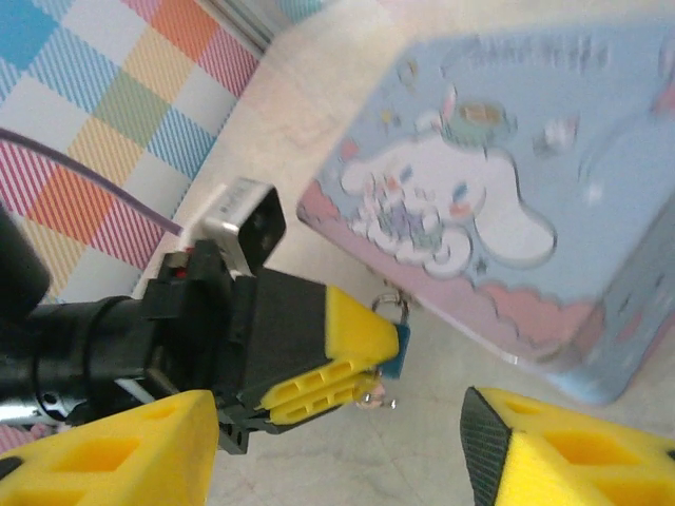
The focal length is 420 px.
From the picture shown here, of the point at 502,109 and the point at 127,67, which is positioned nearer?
the point at 502,109

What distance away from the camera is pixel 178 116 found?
690 mm

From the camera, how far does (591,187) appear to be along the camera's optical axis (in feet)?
0.436

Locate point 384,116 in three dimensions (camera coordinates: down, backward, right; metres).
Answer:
(-0.076, -0.229, 0.029)

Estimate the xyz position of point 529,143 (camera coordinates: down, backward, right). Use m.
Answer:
(-0.042, -0.155, 0.074)

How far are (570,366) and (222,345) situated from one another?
0.130m

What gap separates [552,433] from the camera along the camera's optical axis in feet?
0.231

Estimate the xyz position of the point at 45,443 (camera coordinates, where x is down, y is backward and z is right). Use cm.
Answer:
(3.2, -6.9, -4.8)

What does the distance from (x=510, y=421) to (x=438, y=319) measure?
0.546 ft

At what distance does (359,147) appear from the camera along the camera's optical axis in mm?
233

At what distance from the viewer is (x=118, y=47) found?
623 millimetres

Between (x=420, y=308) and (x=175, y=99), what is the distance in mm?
609

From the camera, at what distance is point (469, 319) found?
0.467 ft

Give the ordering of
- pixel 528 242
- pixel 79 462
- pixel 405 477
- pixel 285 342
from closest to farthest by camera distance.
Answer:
1. pixel 79 462
2. pixel 528 242
3. pixel 285 342
4. pixel 405 477

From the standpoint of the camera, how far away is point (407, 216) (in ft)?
0.600

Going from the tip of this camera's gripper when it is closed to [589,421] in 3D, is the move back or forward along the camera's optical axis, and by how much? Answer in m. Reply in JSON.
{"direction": "back", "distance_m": 0.020}

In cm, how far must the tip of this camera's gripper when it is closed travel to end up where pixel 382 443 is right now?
15.1

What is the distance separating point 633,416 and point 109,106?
2.333 ft

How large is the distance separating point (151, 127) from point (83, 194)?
0.150 metres

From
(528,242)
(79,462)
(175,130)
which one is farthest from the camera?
(175,130)

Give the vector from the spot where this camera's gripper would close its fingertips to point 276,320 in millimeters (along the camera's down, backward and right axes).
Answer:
(-7, -80, -25)

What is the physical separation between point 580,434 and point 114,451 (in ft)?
0.267

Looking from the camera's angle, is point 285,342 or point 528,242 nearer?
point 528,242

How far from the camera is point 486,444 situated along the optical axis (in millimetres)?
80

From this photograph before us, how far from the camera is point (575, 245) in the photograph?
0.422ft

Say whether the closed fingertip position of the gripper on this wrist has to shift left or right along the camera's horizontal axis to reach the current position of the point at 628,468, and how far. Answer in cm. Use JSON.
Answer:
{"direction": "right", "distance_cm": 4.1}
